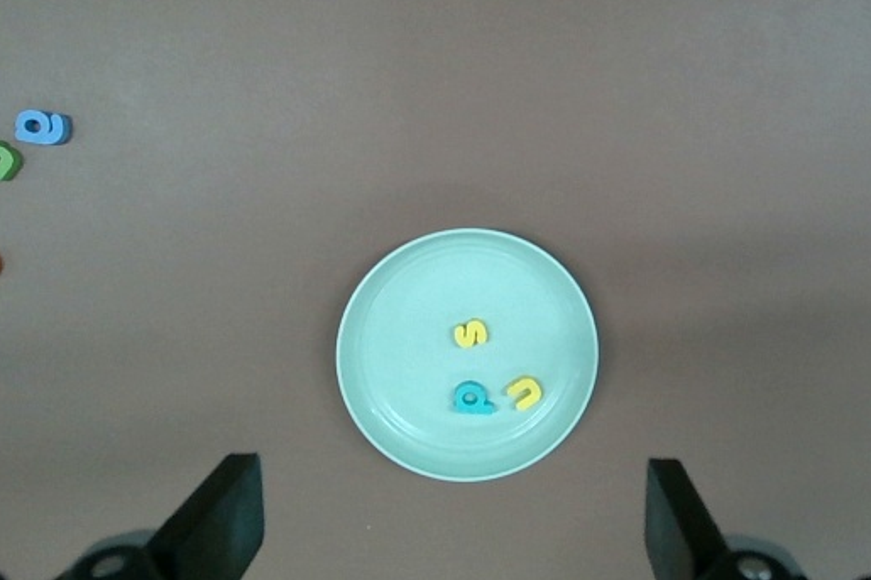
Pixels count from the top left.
> What's the distance from my viewpoint to the green plate located at (406,367)?
around 51.6 cm
> Relative to the gripper, how far over to the left or right is the green plate located at (406,367)?
6.2 cm left
